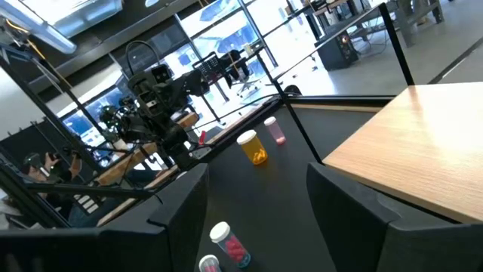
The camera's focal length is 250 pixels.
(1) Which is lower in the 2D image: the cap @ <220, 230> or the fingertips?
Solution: the cap @ <220, 230>
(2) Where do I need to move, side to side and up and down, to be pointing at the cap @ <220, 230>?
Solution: 3.5 cm left / 16.5 cm down
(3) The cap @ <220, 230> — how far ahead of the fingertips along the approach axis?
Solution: 15.1 cm
